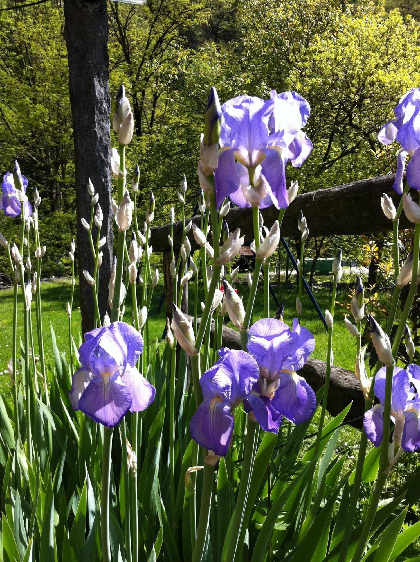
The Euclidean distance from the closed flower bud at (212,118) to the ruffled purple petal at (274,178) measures 0.122 m.
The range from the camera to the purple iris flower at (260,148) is 0.756 m.
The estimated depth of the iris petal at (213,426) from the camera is 0.707 m.
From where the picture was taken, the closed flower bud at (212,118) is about 0.680 m away.
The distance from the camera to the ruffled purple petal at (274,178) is 0.766 m.
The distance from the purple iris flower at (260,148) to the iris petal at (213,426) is 0.315 m.
